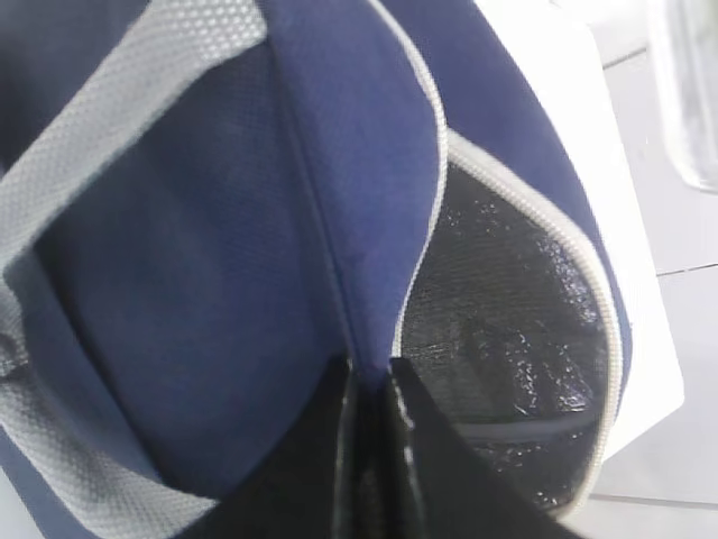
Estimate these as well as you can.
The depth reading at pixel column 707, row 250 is 87 centimetres.
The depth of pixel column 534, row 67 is 62 centimetres.
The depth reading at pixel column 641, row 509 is 98 centimetres.
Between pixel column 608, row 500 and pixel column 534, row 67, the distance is 81 centimetres.
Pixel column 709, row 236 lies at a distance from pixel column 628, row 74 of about 28 centimetres.
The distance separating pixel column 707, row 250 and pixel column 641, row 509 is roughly 47 centimetres.
